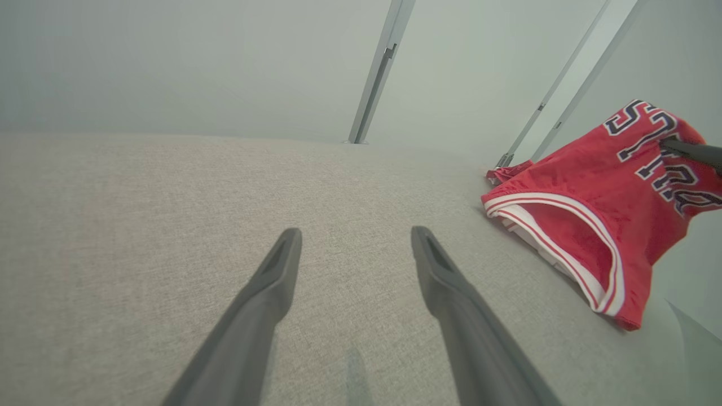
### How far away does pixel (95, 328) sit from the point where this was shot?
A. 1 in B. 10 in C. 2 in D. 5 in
D. 5 in

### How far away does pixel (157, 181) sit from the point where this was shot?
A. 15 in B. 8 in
B. 8 in

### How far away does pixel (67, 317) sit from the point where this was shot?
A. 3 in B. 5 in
B. 5 in

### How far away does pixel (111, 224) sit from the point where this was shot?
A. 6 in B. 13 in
A. 6 in

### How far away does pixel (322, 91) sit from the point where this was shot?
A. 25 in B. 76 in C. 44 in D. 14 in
A. 25 in

